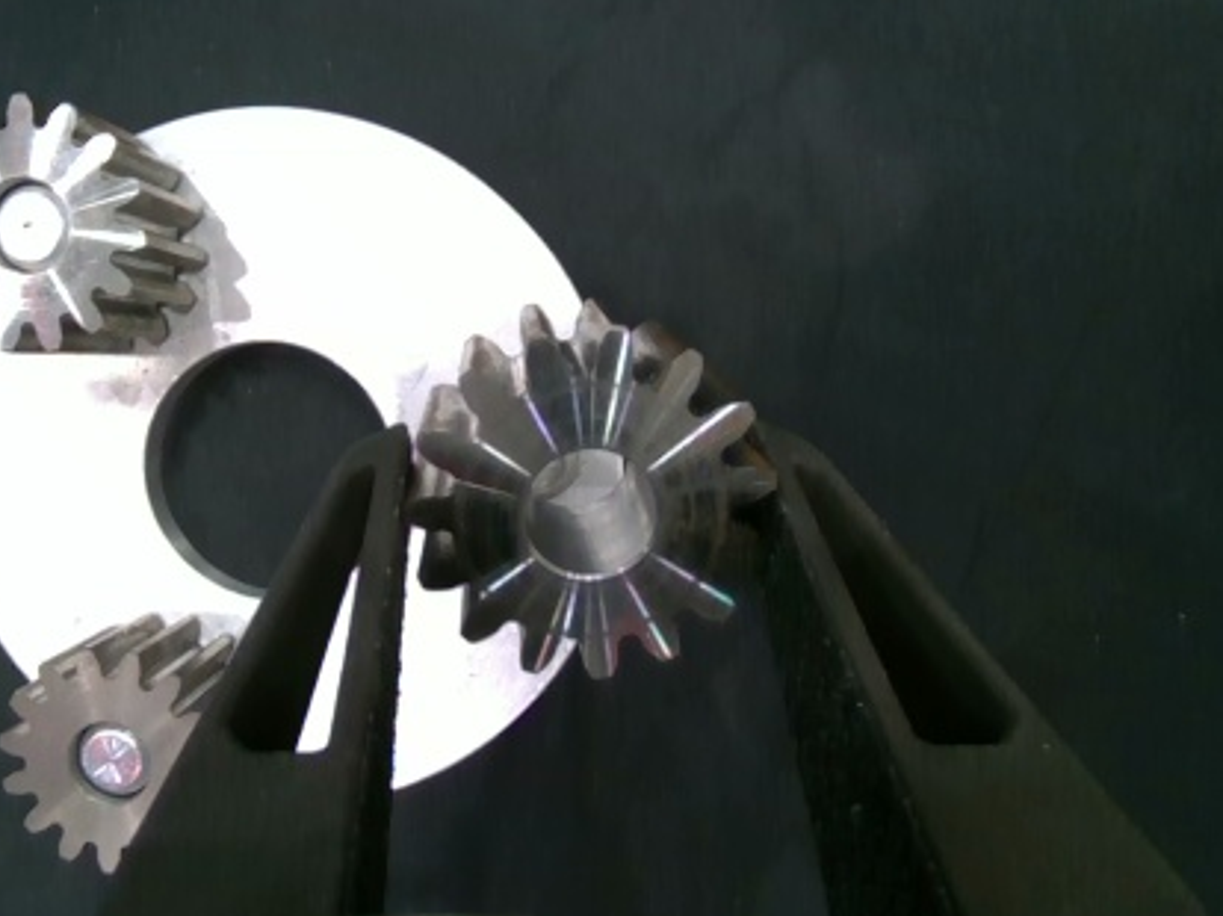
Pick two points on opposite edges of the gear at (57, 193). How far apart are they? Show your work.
Physical size ≈ 3.8 cm
Opposite edges: (57, 107), (57, 347)
Size in the image = 347 - 107 = 240 px
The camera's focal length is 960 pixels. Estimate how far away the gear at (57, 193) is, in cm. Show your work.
Depth = focal length · physical size / size in the image = 960 · 3.8 / 240 = 15.2 cm
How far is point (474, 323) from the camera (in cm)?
18.2
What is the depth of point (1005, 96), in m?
0.171
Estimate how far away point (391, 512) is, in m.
0.105
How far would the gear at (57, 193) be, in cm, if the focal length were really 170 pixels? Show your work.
Depth = focal length · physical size / size in the image = 170 · 3.8 / 240 = 2.7 cm
